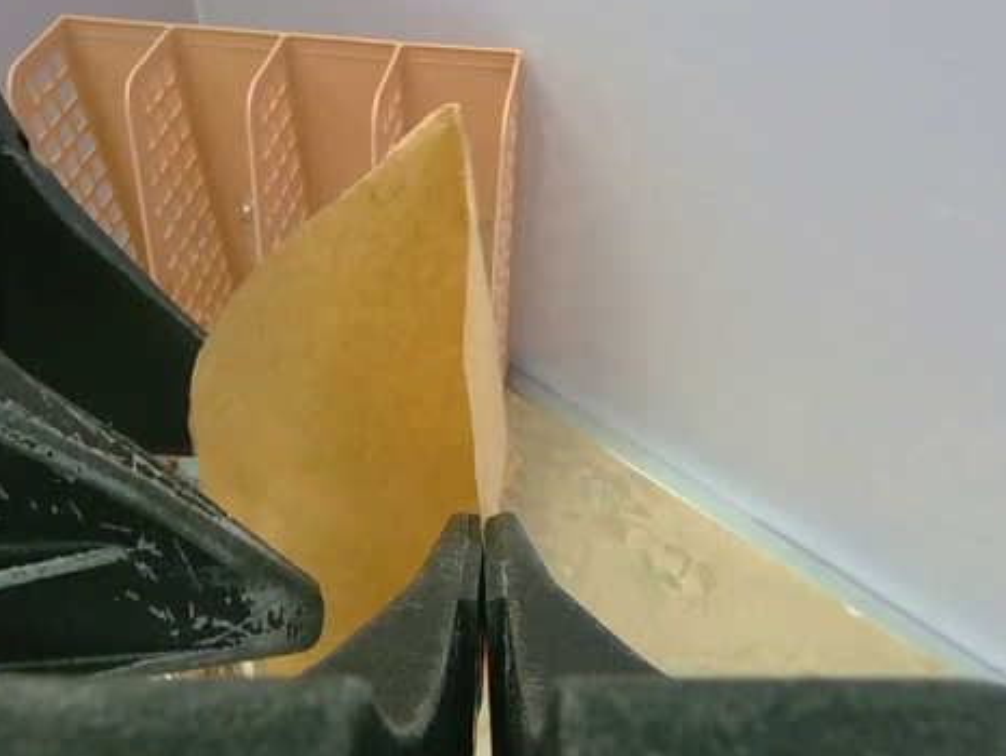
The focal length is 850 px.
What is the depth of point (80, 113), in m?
0.614
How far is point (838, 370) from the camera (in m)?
0.545
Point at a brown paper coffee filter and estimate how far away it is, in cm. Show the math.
Location: (348, 383)
Endpoints: (191, 417), (498, 368)
Apparent size = √((498 − 191)² + (417 − 368)²) = 311 px
Actual size ≈ 6.0 cm
Distance = focal length × actual size ÷ apparent size = 850 × 6.0 ÷ 311 = 16.4 cm
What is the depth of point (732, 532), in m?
0.649
